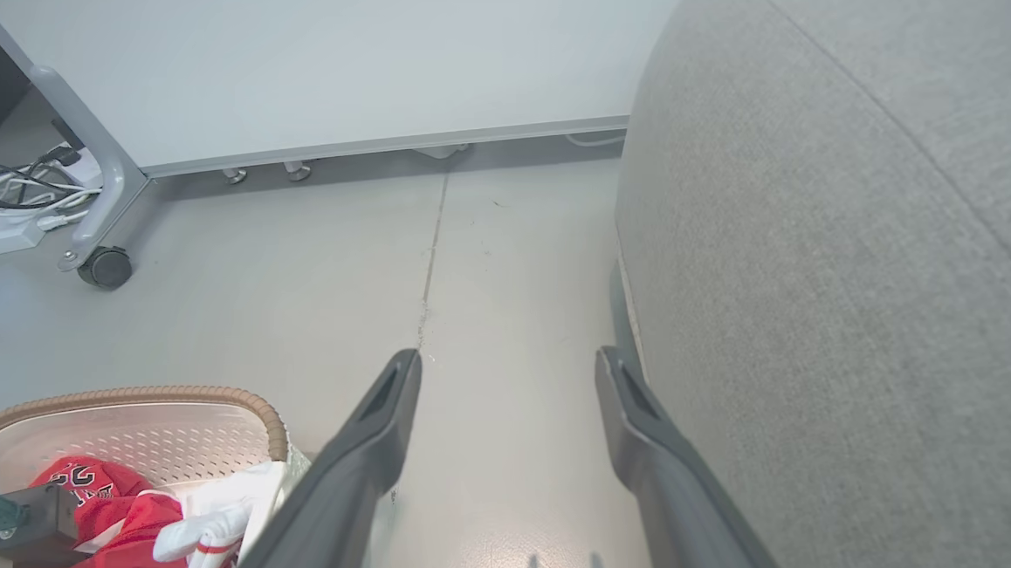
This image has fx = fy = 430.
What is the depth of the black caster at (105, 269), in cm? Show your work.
True size ~ 6.1 cm
Endpoints: (91, 284), (124, 251)
Size in pixels = sqrt((124 - 91)**2 + (284 - 251)**2) = 47 px
Distance from the camera = focal length * true size / size in pixels = 430 * 6.1 / 47 = 55.8 cm
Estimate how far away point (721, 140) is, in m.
0.199
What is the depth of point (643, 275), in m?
0.310
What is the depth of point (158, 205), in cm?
73.1
